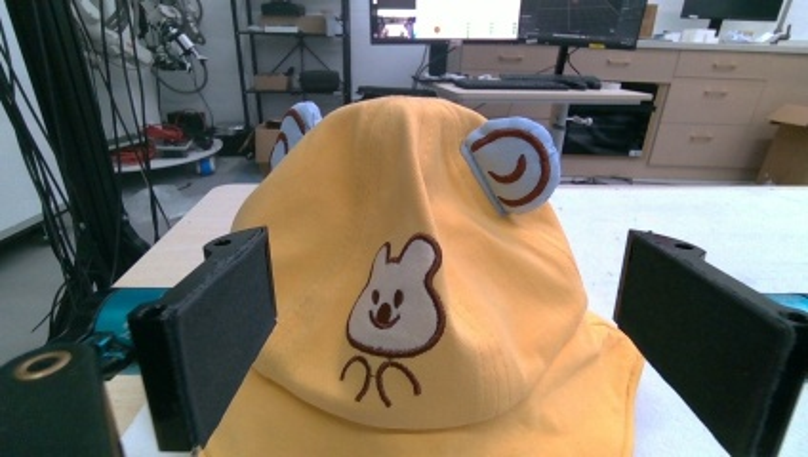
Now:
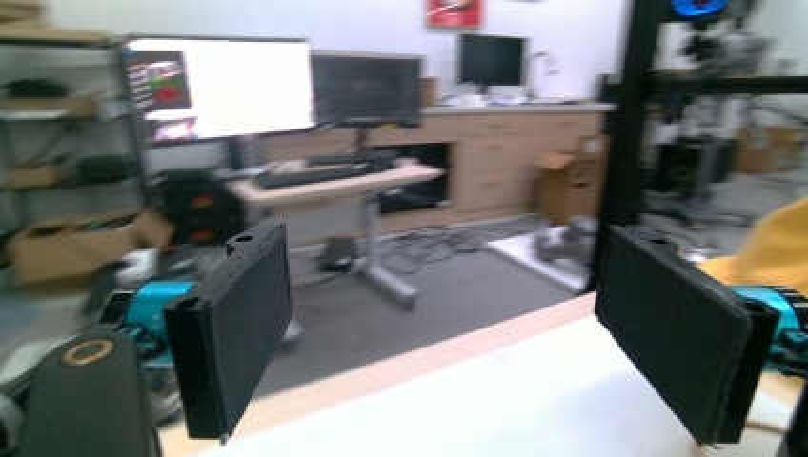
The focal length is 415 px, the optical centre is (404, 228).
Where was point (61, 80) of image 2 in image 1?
[302, 3]
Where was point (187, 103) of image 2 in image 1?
[411, 5]
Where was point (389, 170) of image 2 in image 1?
[591, 89]
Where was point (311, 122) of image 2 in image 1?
[515, 34]
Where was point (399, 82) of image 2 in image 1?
out of view
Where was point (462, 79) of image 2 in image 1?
[684, 12]
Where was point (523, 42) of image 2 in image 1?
out of view
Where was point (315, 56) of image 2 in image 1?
out of view
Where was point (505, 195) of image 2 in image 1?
[716, 155]
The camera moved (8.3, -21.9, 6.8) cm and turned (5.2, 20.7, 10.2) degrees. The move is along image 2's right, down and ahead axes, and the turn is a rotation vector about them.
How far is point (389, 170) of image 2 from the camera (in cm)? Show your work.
In image 1: (591, 89)
Lens distortion: small
Corrected for the turn = (591, 89) rotated by (-5.2, -20.7, -10.2) degrees = (407, 124)
Shift in y = 124 - 170 = -46 px
Pixels from centre = 124 - 228 = -104 px
Depth = (focal length · move down - pixels from centre · move ahead) / shift = (415 · (-21.9) - (-104) · 6.8) / (-46) = (-9088.5 - (-707.2)) / (-46) = -8381.3 / (-46) = 182.2 cm
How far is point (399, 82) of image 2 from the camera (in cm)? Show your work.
In image 1: out of view, so can't triangulate
Depth by eye ≈ 194.7 cm
